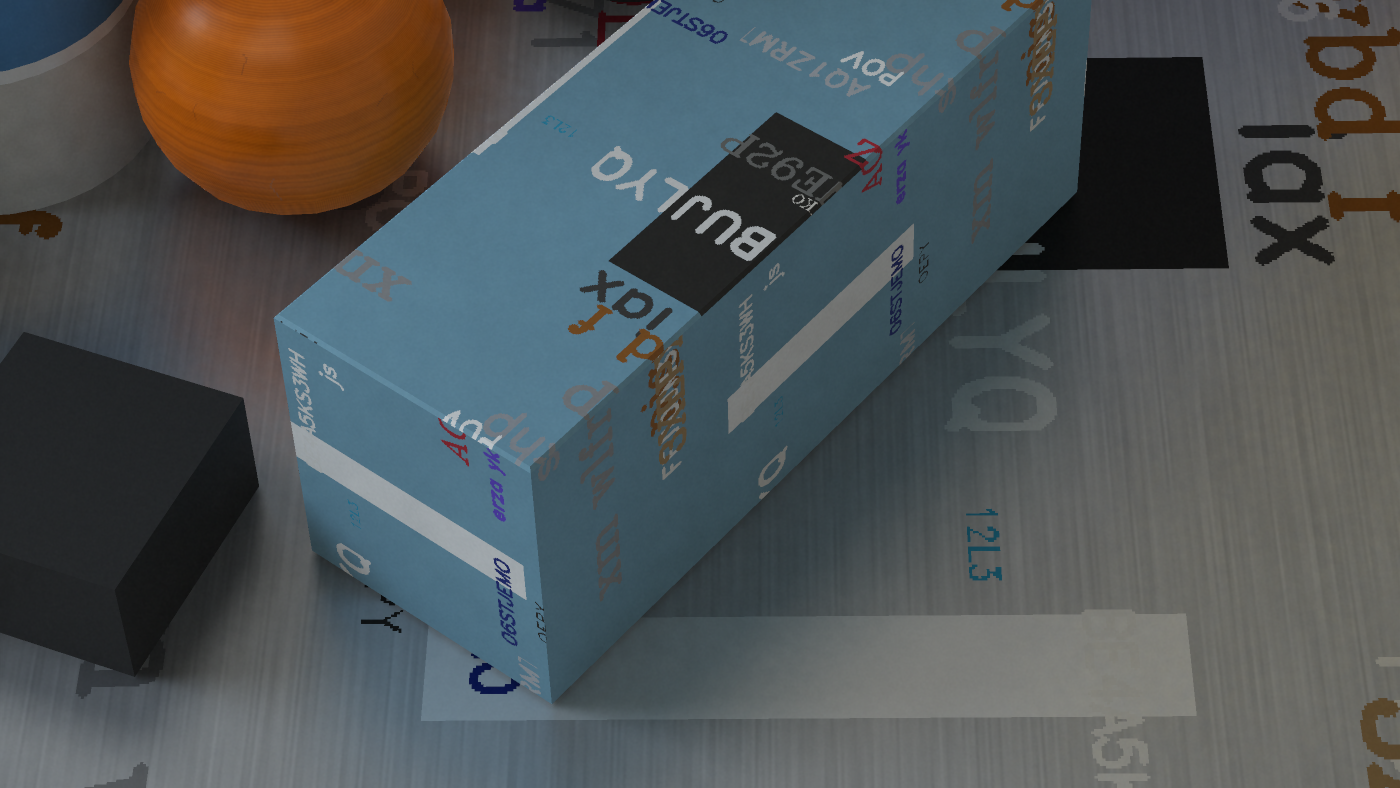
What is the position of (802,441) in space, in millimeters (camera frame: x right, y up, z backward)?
(22, -10, -763)

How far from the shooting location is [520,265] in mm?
707

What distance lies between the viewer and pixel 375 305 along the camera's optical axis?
700mm

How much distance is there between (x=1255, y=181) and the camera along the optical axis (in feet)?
2.700

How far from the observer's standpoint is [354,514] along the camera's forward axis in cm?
73.0

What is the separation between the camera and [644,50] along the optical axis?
0.749m

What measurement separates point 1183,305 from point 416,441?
0.647 ft

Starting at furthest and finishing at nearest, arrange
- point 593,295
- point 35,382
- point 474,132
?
point 474,132 > point 35,382 > point 593,295

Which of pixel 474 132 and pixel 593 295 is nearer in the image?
pixel 593 295

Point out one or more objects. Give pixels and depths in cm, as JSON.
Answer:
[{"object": "block", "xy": [110, 498], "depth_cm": 72.8}]

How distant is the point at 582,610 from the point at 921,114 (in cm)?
12.6

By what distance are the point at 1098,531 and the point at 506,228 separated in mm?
144

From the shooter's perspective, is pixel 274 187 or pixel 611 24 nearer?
pixel 274 187

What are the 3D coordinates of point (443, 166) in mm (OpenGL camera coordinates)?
(-61, 54, -833)

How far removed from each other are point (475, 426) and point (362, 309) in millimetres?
40

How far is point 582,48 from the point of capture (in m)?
0.860

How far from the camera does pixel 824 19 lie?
75.4 cm

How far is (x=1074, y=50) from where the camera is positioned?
782 millimetres
